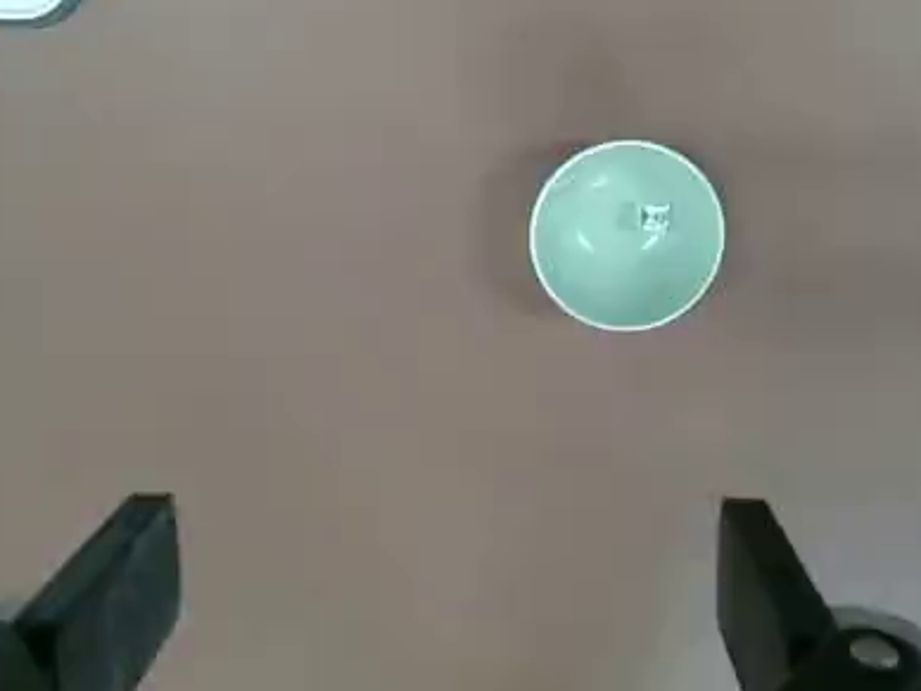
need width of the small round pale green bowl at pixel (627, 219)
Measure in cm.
12.4
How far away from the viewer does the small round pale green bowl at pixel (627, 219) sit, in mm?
613
